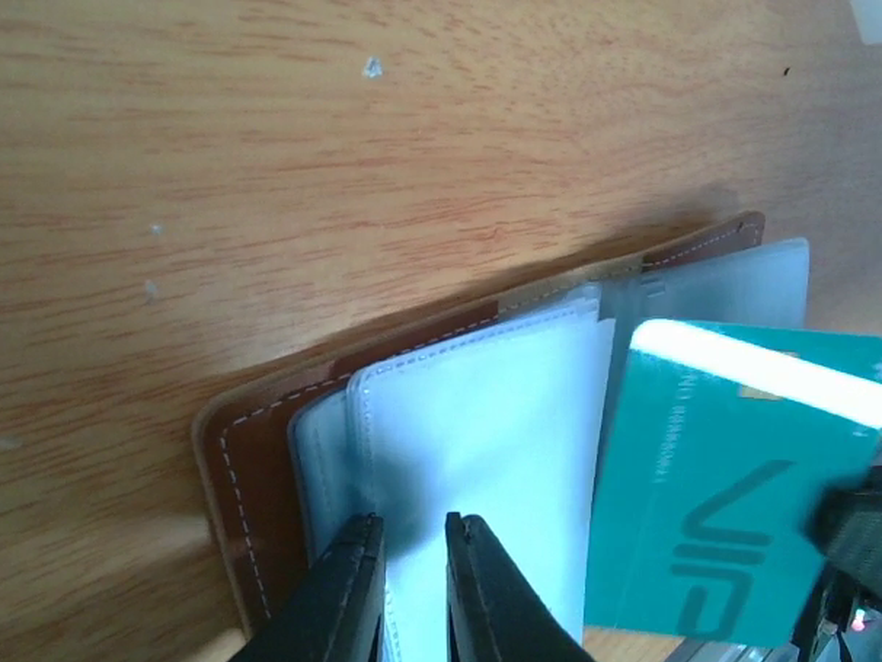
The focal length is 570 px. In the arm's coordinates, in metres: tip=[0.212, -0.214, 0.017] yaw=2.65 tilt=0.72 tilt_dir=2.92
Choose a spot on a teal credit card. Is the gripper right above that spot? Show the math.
Teal credit card: pixel (741, 421)
Going straight down, the gripper lands at: (405, 539)
Offset right in the picture ≈ 0.069 m
Offset up in the picture ≈ 0.011 m
Picture right, in the arm's axes = (cos(yaw), sin(yaw)) = (cos(2.65), sin(2.65)) = (-0.882, 0.472)
Picture up, in the arm's axes = (-sin(yaw), cos(yaw)) = (-0.472, -0.882)
Move = offset right · picture right + offset up · picture up = 0.069 · (-0.882, 0.472) + 0.011 · (-0.472, -0.882) = (-0.066, 0.023) m
New position = tip + move = (0.212, -0.214) + (-0.066, 0.023) = (0.146, -0.191) m
Distance to move = √((-0.066)² + 0.023²) = 0.070 m
Lined up (within 0.02 m)? 0.070 ≥ 0.02, so no
